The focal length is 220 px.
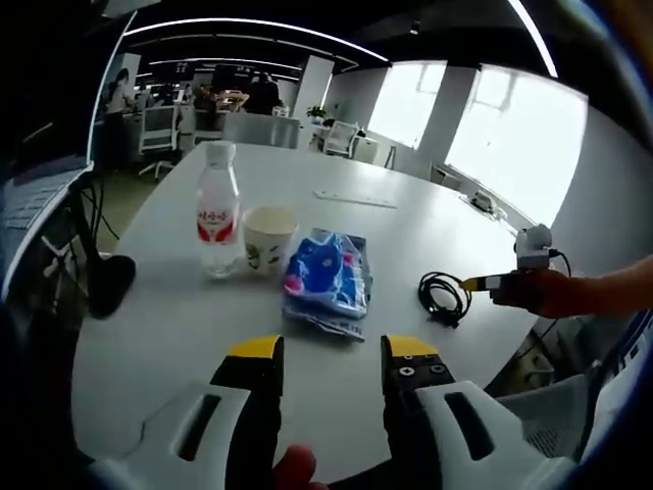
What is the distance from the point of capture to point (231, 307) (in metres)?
0.23

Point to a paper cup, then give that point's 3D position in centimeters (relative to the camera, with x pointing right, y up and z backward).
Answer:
(267,237), at (-7.7, 0.7, -24.7)

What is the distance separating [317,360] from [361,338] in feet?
0.19

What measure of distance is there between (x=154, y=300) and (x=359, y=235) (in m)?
0.40

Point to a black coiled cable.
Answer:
[442,296]

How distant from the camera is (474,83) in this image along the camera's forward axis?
1943 mm

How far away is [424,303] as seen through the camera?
333 millimetres

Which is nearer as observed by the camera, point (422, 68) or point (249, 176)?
point (249, 176)

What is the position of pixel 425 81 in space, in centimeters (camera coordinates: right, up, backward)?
(169.7, 295.1, -283.3)

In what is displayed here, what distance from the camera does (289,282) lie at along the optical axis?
26.4 centimetres

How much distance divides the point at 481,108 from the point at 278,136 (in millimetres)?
2842

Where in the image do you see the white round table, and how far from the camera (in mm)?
[163,327], 175 mm

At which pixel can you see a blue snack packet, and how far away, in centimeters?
(327,274), 30.3 centimeters

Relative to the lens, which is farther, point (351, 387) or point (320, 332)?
point (320, 332)

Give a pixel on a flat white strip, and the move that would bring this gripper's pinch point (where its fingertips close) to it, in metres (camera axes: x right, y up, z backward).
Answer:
(352, 197), offset (0.063, 0.191, -0.527)

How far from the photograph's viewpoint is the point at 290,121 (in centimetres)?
105.8

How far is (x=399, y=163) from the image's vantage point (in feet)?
11.64

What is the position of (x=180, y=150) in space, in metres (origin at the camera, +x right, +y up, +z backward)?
(-1.987, 1.204, -2.095)

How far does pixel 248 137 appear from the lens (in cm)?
98.3

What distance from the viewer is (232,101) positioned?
1.85 m

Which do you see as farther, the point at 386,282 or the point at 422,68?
the point at 422,68

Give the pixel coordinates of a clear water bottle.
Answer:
[217,209]

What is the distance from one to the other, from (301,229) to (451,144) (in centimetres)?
310.3
